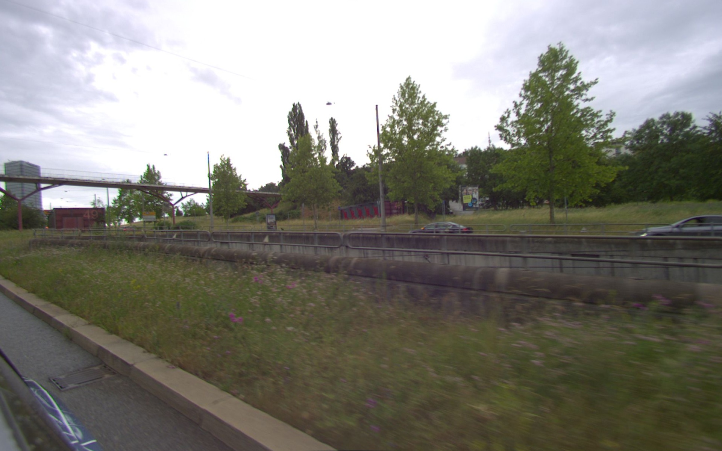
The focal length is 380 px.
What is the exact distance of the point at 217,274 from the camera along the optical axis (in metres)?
8.86

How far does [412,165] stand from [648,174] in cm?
3466

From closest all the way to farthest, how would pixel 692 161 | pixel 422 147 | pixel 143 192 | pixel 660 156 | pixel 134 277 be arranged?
1. pixel 134 277
2. pixel 422 147
3. pixel 692 161
4. pixel 660 156
5. pixel 143 192

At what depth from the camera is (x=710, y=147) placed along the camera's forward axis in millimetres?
45319

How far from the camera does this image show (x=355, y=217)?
5858 cm

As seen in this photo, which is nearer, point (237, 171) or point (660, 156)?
point (660, 156)

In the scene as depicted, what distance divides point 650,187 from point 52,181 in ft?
280

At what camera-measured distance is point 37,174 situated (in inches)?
1974

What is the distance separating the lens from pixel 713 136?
1731 inches

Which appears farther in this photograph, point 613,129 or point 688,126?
point 688,126

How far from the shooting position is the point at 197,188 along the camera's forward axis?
65668 millimetres

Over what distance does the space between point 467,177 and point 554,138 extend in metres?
37.9

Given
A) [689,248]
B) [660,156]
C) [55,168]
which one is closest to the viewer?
[689,248]

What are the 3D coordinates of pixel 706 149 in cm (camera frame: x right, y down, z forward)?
(4190, -869, 4486)

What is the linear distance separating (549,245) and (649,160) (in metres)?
46.9

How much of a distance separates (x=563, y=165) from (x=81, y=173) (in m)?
60.4

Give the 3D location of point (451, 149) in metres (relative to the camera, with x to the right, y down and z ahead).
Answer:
(8.99, -6.76, 35.04)

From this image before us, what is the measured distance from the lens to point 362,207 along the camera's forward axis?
189 ft

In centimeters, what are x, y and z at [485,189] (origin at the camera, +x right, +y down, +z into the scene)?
(2115, -548, 6105)

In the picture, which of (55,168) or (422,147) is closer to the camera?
(422,147)

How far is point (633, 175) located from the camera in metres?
49.0

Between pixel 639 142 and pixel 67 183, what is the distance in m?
81.2

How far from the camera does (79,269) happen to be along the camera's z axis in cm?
841
